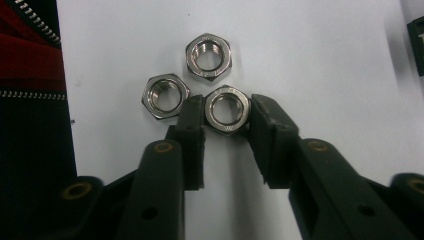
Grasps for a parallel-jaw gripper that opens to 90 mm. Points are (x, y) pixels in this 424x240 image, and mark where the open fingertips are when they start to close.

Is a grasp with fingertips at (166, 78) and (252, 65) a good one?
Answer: No

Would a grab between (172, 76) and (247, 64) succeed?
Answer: No

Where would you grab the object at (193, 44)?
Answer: [[160, 46], [266, 102]]

